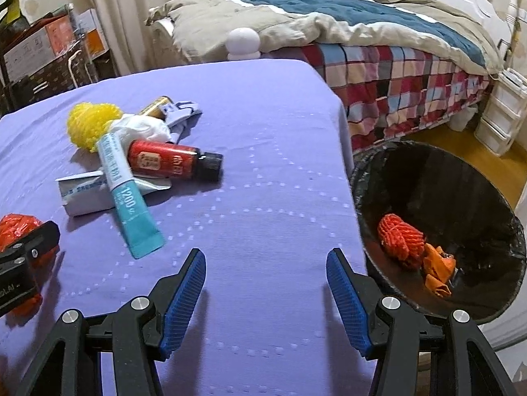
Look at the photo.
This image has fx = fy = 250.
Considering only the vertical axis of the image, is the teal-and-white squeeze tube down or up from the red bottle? down
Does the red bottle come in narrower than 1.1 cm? no
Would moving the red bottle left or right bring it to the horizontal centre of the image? right
